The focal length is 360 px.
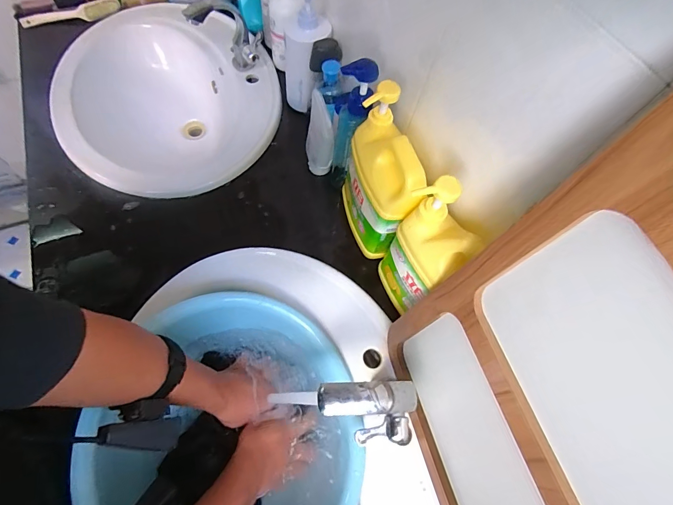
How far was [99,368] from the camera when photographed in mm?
295

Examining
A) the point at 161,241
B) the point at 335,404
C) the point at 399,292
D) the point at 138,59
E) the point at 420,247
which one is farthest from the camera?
the point at 138,59

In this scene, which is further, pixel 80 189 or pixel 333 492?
pixel 80 189

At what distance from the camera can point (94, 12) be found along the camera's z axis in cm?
78.4

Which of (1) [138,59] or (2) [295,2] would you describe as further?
(1) [138,59]

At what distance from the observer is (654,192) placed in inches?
8.42

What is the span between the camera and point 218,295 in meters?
0.500

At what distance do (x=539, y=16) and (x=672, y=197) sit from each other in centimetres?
18.4

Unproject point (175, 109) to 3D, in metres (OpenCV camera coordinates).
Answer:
(-0.391, -0.348, 0.839)

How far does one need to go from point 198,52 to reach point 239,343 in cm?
67.0

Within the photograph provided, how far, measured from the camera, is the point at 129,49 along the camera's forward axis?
2.577ft

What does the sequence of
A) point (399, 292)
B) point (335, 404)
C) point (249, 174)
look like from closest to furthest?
1. point (335, 404)
2. point (399, 292)
3. point (249, 174)

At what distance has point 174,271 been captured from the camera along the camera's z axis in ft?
1.857

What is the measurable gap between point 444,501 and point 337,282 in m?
0.304

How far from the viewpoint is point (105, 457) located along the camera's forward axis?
39.1cm

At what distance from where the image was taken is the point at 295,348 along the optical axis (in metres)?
0.542

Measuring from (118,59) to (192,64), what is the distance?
0.565 feet

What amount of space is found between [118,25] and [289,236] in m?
0.676

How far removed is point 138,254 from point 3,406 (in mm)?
356

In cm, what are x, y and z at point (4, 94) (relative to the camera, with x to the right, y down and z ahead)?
(-94.7, -45.1, 95.4)

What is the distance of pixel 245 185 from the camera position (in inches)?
25.73

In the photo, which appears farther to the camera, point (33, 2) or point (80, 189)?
point (33, 2)

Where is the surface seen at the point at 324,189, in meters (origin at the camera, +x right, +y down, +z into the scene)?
(-0.026, -0.121, 0.686)
